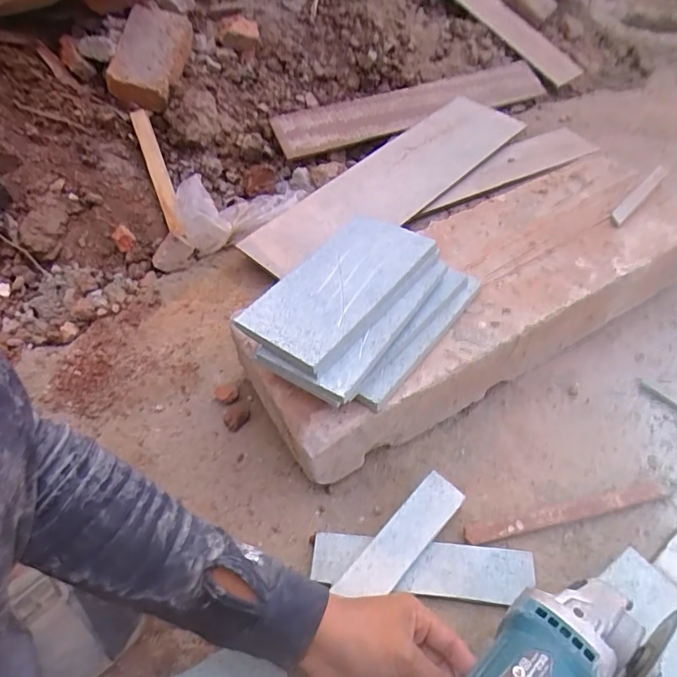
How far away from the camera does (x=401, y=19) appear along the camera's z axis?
42.02 inches

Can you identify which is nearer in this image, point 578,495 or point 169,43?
point 578,495

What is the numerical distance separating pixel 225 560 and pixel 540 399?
401 mm

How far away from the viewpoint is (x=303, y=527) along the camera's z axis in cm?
48.7

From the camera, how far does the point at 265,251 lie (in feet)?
2.487

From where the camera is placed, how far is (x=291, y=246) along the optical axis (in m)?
0.755

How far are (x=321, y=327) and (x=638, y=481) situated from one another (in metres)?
0.367

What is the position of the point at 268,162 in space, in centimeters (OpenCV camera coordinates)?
(-12.8, -32.0, 88.6)

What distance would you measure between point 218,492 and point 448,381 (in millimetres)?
270

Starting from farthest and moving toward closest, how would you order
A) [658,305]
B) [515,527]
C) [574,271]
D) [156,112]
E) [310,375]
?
[156,112] > [658,305] > [574,271] > [515,527] > [310,375]

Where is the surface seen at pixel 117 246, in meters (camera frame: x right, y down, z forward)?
(-0.352, -0.146, 0.775)

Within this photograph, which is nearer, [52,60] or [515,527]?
[515,527]

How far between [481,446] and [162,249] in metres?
0.563

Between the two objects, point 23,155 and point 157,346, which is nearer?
point 157,346

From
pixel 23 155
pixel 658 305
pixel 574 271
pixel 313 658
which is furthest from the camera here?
pixel 23 155

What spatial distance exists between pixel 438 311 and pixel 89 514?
1.163 ft

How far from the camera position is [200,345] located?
2.178ft

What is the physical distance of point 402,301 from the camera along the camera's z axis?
1.595 feet

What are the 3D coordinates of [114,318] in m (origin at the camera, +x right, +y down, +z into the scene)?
(-0.321, -0.029, 0.698)

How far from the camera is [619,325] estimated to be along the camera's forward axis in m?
0.641

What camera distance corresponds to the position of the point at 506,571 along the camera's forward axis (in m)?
0.441

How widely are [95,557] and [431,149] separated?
2.600 ft

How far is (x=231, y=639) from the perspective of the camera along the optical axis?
0.349 m
